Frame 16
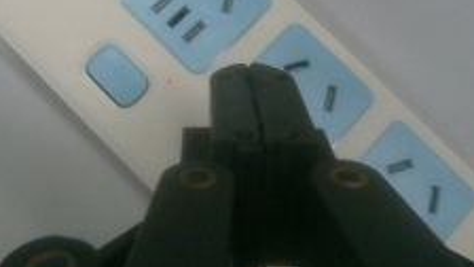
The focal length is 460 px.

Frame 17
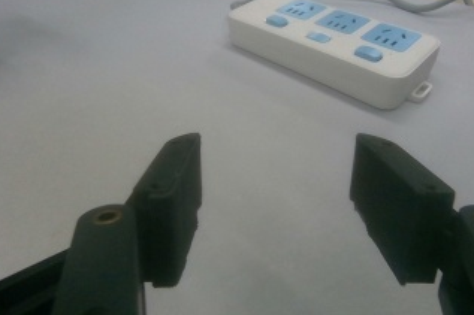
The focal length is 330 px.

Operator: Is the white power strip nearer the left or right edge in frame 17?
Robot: Right
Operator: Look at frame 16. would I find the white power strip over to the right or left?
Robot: Left
